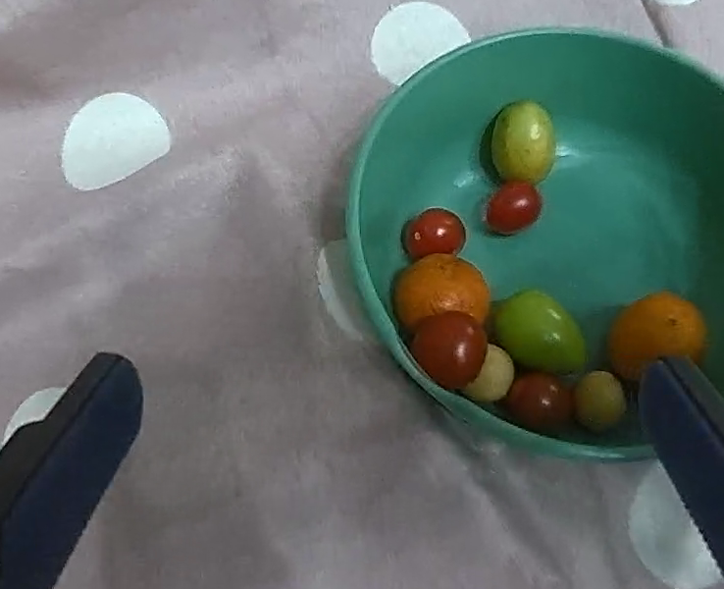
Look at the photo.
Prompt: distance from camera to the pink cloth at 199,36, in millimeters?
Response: around 325mm

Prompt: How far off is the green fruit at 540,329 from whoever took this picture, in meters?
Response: around 0.251m

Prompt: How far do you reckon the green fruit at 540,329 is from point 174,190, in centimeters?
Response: around 19.5cm

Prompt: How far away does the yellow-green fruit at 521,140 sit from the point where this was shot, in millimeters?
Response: around 285mm

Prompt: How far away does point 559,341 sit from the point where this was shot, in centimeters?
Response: around 25.0cm

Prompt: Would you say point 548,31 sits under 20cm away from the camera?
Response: no

